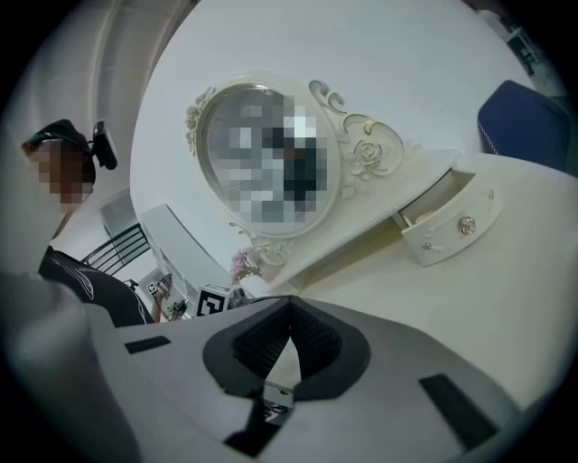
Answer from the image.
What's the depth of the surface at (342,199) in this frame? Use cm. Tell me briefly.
The depth of the surface at (342,199) is 37.6 cm.

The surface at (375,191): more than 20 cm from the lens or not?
Yes.

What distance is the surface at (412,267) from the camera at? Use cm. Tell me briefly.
Along the camera's viewing axis, the surface at (412,267) is 19.0 cm out.

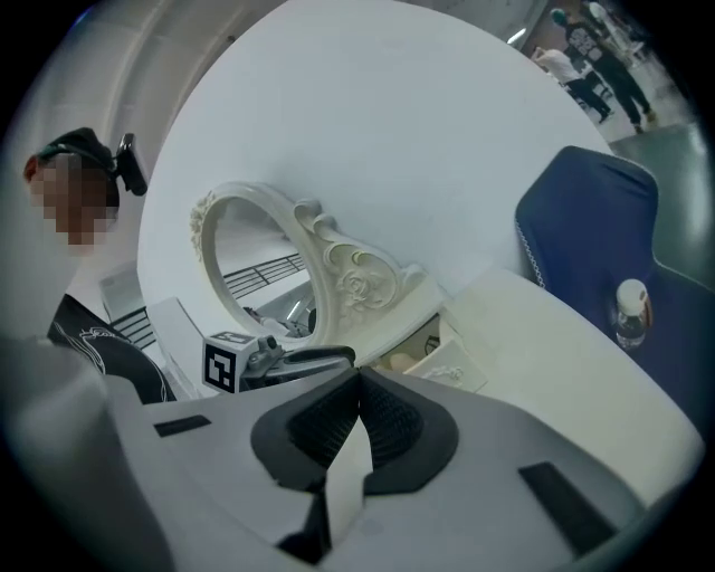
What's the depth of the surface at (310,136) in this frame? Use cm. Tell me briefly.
The depth of the surface at (310,136) is 34.4 cm.

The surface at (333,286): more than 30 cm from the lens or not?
Yes.

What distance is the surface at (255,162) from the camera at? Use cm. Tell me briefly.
Along the camera's viewing axis, the surface at (255,162) is 40.4 cm out.

